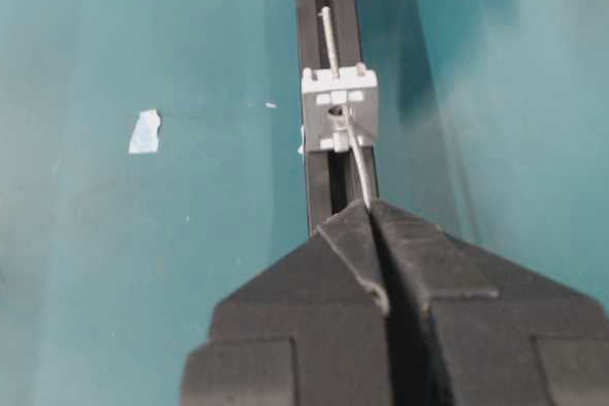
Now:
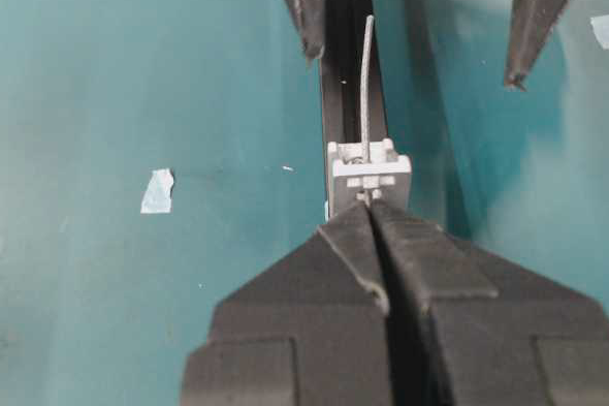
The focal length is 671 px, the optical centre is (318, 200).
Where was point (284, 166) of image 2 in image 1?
[267, 103]
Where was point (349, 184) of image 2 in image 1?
[318, 101]
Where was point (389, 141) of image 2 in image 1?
[362, 64]
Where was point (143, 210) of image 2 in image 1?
[131, 150]
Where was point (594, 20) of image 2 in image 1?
out of view
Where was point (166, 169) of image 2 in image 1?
[153, 110]
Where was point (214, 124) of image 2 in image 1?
[197, 66]
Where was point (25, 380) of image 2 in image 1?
[22, 313]
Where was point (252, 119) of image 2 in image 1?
[234, 60]
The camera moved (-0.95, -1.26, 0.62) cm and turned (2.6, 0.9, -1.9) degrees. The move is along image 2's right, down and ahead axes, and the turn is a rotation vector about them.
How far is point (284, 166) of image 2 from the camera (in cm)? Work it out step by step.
In image 1: (267, 103)
Lens distortion: small
With the camera's turn undone = (267, 103) rotated by (-2.6, -0.9, 1.9) degrees = (259, 132)
Disparity in y = 132 − 166 = -34 px
Pixels from centre = 132 − 200 = -68 px
Depth = (focal length × move down − pixels from centre × move ahead) ÷ disparity = (671 × (-1.26) − (-68) × 0.62) ÷ (-34) = (-845.46 − (-42.16)) ÷ (-34) = -803.3 ÷ (-34) = 23.6 cm
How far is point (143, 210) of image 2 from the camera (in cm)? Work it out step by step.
In image 1: (131, 150)
Lens distortion: small
With the camera's turn undone = (131, 150) rotated by (-2.6, -0.9, 1.9) degrees = (121, 174)
Disparity in y = 174 − 210 = -36 px
Pixels from centre = 174 − 200 = -26 px
Depth = (focal length × move down − pixels from centre × move ahead) ÷ disparity = (671 × (-1.26) − (-26) × 0.62) ÷ (-36) = (-845.46 − (-16.12)) ÷ (-36) = -829.34 ÷ (-36) = 23.0 cm
